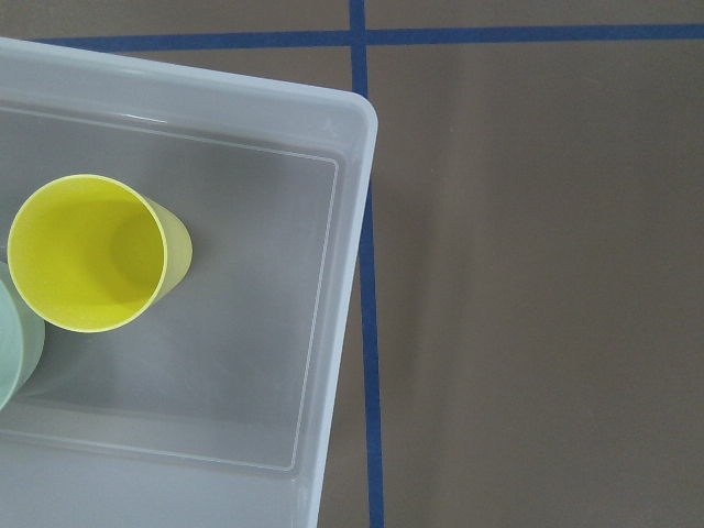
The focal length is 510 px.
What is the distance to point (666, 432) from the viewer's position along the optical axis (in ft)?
1.143

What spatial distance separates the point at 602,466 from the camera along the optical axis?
1.142 ft

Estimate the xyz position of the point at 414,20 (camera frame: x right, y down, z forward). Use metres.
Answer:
(0.040, -0.159, 0.330)

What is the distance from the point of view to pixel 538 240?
0.339 meters

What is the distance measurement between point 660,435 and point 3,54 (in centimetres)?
44.3

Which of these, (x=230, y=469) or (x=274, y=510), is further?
(x=230, y=469)

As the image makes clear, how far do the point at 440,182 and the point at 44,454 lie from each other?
31.3 cm

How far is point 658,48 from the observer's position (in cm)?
33.6

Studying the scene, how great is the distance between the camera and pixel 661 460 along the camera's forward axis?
1.146 ft

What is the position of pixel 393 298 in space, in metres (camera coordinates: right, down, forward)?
(0.027, 0.021, 0.338)

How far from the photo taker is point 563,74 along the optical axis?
0.335 m

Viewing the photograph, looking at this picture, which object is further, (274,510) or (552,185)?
(552,185)

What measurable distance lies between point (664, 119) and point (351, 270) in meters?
0.251

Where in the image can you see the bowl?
(13, 347)

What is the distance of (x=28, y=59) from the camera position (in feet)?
0.776

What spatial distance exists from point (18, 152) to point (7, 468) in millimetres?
200

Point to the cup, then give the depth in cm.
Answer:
(94, 253), 31.1 cm

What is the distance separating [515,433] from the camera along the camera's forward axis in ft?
1.132
